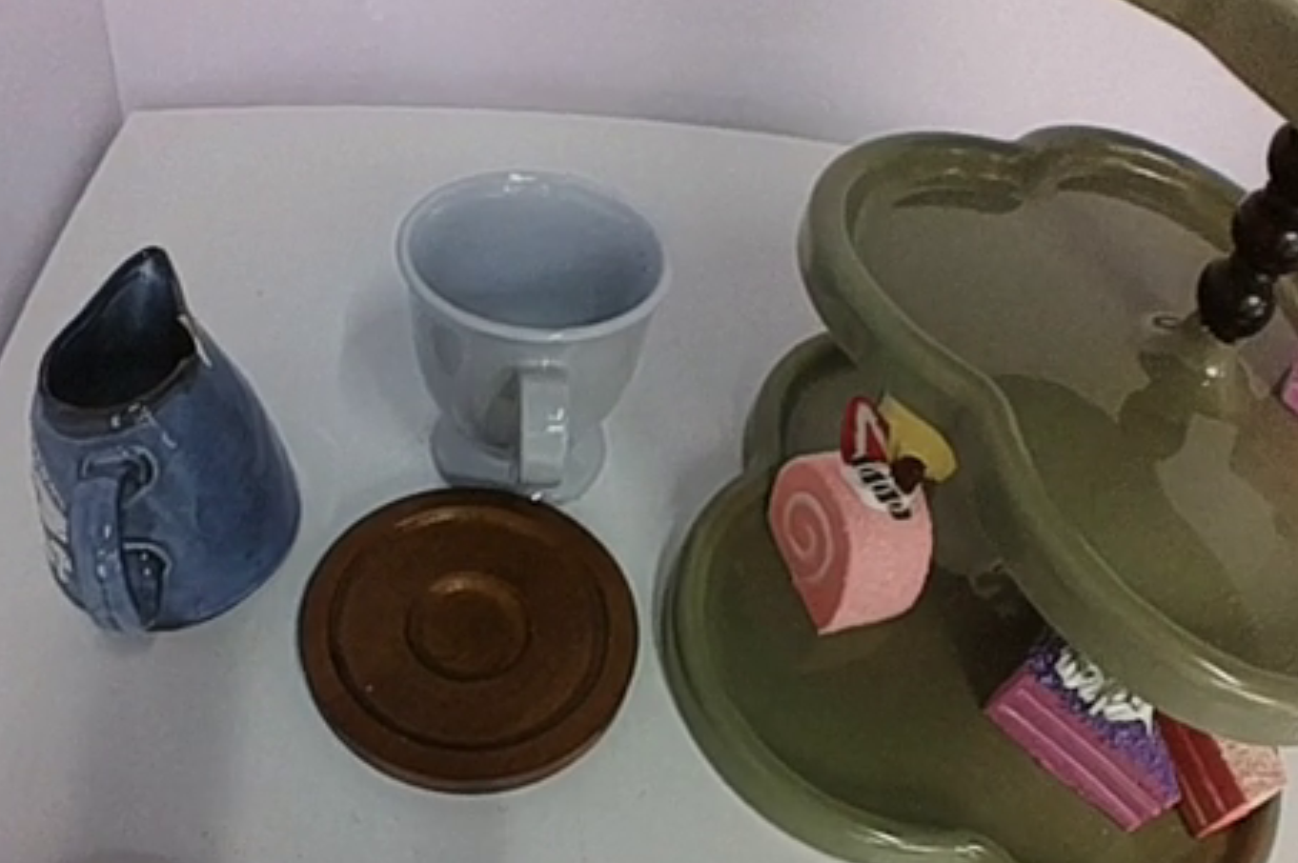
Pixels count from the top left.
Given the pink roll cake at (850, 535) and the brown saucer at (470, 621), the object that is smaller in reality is the pink roll cake.
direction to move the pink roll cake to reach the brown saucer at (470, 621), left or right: left
